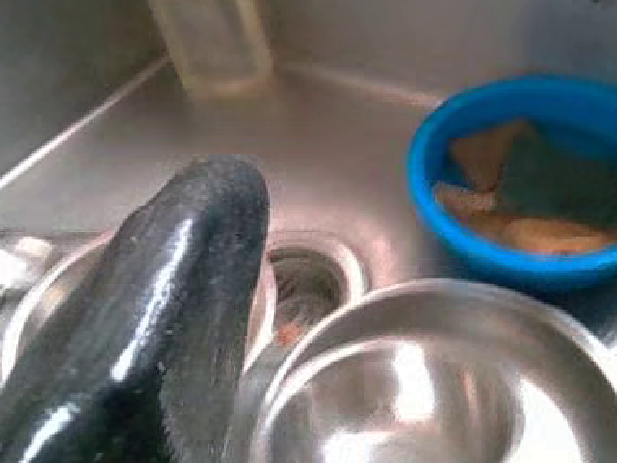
For the blue bowl at (543, 263) and the point at (314, 171), which is farther from the camera? Answer: The point at (314, 171)
So how far away from us is the point at (609, 437) in this picture? Give it in cm. Answer: 27.5 cm
Between the point at (31, 236) and the point at (601, 393), which is nearer the lens? Answer: The point at (601, 393)
What's the camera's distance to the point at (226, 298)? Give it in cm. Answer: 7.4 cm
depth from camera for the point at (291, 186)
Give it in cm. Answer: 44.1 cm
From where this photo was taken, how far away is the point at (153, 255)? Give it in cm. Answer: 6.7 cm
